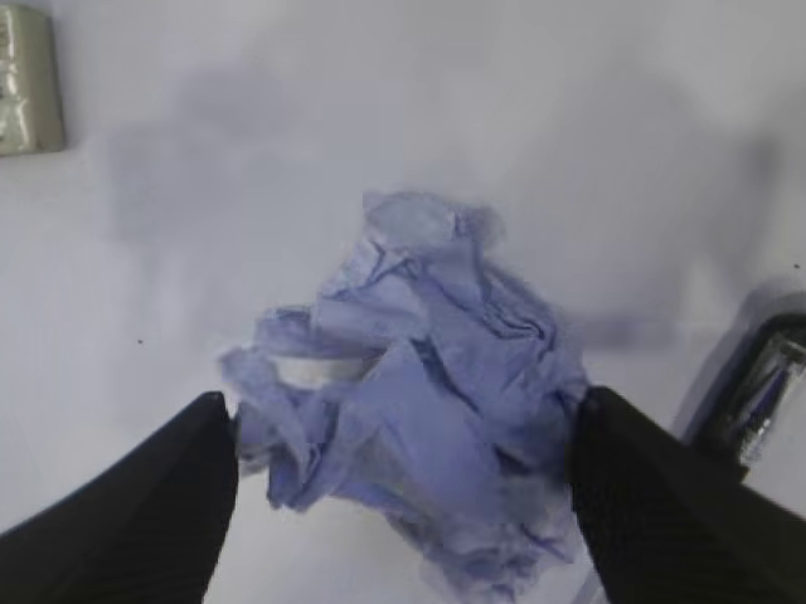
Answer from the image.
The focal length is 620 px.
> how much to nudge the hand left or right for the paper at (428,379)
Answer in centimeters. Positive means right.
0.5
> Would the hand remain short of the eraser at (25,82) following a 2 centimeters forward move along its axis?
Yes
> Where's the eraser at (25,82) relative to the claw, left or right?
left
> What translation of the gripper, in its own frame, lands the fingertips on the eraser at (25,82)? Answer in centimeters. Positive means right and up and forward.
-8.1, 5.6, 4.4
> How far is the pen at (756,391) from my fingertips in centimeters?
8.3
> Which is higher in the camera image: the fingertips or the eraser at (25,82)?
The eraser at (25,82)
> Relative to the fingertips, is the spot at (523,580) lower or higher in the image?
Lower
